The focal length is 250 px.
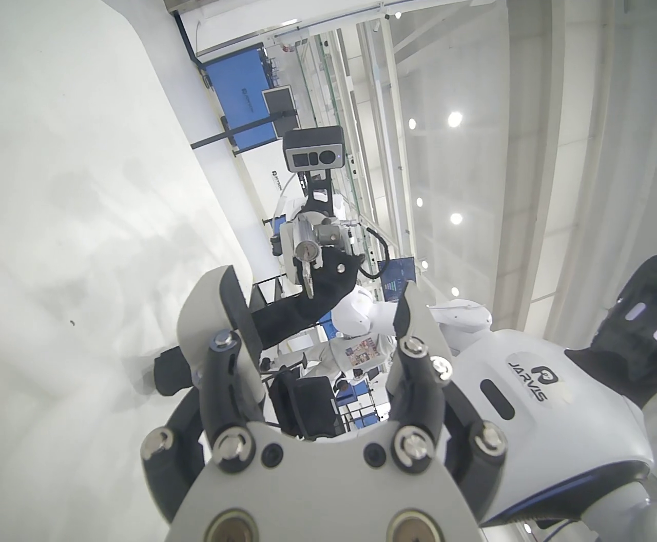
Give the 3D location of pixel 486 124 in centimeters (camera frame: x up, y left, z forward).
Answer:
(243.7, -249.1, 361.8)

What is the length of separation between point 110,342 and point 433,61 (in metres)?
5.673

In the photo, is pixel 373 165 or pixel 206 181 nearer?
pixel 206 181

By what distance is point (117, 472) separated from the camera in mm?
167

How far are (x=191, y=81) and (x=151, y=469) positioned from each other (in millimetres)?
4505

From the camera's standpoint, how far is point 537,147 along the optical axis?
331.1 centimetres

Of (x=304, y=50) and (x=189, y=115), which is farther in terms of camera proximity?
(x=304, y=50)

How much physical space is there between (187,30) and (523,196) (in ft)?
17.810

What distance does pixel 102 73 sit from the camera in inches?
11.55

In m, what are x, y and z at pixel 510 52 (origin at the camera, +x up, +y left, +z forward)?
(3.120, -2.513, 2.978)

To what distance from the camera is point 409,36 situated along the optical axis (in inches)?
155.21

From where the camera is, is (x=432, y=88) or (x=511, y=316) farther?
(x=511, y=316)

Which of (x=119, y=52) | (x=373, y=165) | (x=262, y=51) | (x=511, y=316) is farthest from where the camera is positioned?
(x=373, y=165)

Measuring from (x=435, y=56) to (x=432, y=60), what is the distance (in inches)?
2.90

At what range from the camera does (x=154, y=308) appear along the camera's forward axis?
10.73 inches

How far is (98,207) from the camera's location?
0.777 feet

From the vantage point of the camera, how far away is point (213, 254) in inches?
19.10

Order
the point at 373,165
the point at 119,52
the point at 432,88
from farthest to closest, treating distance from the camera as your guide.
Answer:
the point at 373,165, the point at 432,88, the point at 119,52

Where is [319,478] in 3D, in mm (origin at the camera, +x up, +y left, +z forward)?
(-44, 1, 54)

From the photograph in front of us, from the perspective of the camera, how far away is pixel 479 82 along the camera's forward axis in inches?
136.00

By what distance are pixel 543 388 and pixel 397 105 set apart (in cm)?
550.0

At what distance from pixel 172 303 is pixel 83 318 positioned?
0.401ft

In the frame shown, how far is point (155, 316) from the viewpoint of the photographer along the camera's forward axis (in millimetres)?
270
